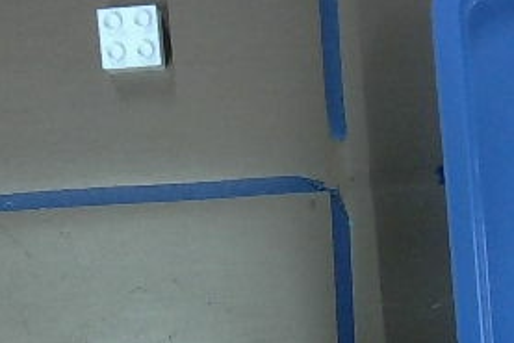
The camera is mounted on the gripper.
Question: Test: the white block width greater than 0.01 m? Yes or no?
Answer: Yes

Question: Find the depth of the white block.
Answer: About 0.465 m

